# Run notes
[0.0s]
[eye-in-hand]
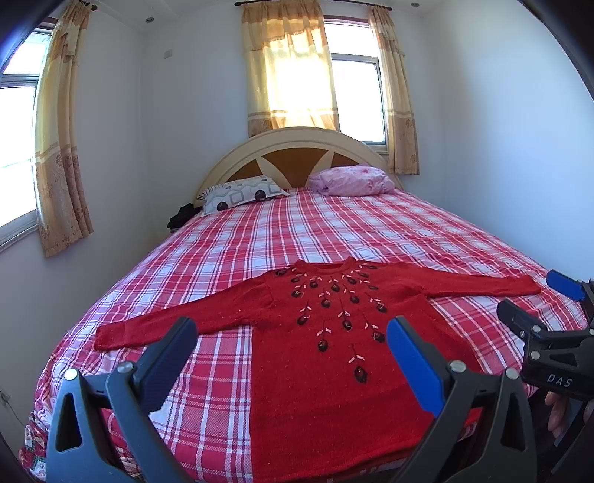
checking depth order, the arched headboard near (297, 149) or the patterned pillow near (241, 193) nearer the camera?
the patterned pillow
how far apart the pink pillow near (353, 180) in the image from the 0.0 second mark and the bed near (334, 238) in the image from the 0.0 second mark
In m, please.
0.8 meters
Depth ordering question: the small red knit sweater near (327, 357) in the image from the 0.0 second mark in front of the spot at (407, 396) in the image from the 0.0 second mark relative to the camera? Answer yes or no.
no
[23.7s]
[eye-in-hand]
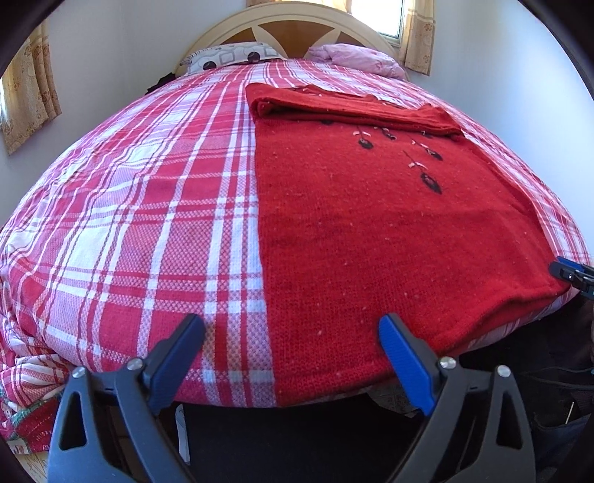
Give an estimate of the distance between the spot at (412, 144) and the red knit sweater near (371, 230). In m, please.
0.2 meters
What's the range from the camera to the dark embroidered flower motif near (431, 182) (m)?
0.2 meters
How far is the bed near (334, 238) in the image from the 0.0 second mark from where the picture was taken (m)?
0.8 meters
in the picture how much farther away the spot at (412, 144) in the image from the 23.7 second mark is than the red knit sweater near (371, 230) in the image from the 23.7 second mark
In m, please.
0.1 meters
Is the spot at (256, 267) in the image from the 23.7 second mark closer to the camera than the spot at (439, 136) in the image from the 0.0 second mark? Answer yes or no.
yes
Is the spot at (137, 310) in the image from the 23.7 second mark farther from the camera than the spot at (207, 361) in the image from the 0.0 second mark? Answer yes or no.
no
